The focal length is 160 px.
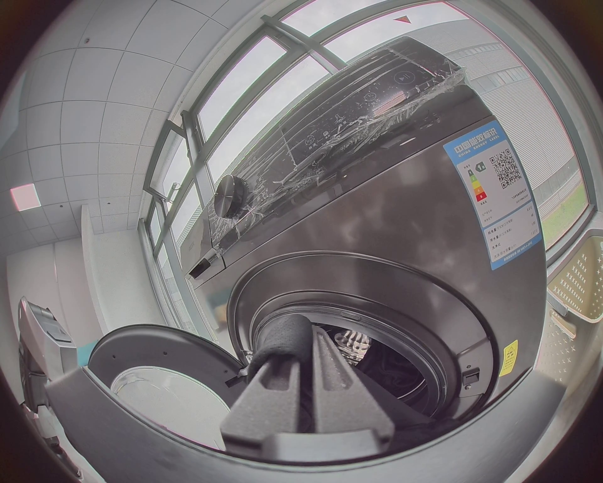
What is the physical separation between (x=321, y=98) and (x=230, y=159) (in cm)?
149.3

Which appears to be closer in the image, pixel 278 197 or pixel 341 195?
pixel 341 195

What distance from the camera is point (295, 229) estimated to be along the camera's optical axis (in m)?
0.171

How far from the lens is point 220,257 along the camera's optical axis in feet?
0.819

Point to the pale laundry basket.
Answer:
[581,279]

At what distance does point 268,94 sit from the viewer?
102.7 cm

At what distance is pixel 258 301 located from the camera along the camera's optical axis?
0.238 meters

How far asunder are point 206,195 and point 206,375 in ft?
4.992

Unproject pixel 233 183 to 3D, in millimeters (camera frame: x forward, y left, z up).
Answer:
(192, 87, 74)

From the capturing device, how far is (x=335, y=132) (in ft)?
0.409

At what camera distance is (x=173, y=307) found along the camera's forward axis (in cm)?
270.5

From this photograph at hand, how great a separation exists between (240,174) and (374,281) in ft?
0.680

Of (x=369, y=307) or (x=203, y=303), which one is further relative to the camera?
(x=203, y=303)

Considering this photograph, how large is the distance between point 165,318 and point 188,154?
319.7 centimetres

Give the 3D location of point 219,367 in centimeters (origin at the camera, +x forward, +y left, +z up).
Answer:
(25.3, 16.5, -25.3)

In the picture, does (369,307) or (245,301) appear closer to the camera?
(369,307)

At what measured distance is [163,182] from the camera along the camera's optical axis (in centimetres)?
216.7

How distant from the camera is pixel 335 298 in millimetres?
172
